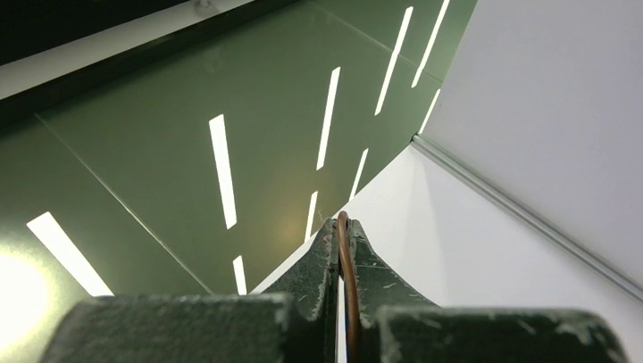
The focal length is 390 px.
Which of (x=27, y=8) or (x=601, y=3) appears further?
(x=27, y=8)

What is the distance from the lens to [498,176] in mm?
963

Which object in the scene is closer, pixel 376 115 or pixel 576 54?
pixel 576 54

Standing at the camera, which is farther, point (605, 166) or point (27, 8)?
point (27, 8)

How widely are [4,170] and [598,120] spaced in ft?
4.759

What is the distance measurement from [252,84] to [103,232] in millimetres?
709

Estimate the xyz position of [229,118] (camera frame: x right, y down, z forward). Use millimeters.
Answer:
(-310, -214, 1321)

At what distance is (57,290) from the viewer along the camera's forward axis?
35.95 inches

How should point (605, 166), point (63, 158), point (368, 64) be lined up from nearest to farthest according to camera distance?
point (605, 166) < point (63, 158) < point (368, 64)

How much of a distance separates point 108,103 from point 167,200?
43.8 cm

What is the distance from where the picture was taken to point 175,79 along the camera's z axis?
4.562 ft

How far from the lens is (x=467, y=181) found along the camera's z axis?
1.010 meters

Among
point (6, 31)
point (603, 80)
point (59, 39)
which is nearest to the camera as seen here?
point (603, 80)

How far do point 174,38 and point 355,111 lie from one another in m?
0.725

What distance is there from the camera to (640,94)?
646mm

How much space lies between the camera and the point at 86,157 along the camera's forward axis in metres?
1.155

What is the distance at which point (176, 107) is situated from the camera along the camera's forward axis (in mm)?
1318

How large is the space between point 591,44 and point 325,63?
3.417 feet

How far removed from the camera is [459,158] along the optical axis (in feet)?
3.348

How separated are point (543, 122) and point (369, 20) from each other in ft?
3.932

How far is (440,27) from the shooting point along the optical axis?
1.841 metres

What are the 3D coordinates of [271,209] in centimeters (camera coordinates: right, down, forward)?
(-14.5, 8.0, 113.6)

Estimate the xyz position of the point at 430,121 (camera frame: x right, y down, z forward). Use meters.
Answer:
(0.293, -0.160, 1.015)
